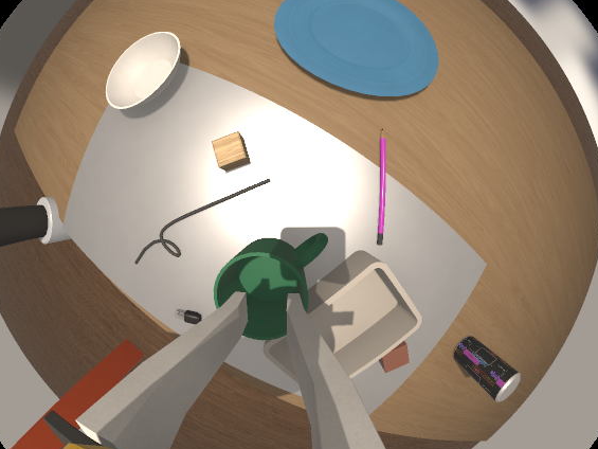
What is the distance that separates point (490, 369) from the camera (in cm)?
19.2

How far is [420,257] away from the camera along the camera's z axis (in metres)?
0.266

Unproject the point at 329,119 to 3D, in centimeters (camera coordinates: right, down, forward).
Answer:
(3.7, -12.7, 25.1)

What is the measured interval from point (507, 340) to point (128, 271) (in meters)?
0.728

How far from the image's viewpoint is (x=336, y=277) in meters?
0.236

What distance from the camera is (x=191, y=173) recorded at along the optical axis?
250mm

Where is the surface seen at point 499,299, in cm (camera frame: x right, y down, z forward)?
(36.7, 13.0, 28.0)

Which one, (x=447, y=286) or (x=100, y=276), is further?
(x=100, y=276)

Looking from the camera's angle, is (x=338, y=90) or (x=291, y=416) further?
(x=291, y=416)

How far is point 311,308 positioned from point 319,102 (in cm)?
23.6

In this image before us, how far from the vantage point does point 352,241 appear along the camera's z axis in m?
0.262

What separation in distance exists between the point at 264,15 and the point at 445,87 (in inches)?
11.52

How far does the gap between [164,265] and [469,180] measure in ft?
1.457

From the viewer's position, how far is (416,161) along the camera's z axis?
25.7cm

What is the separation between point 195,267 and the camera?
10.20 inches

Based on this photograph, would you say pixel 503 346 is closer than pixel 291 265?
No

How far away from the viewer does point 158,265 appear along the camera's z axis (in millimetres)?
257
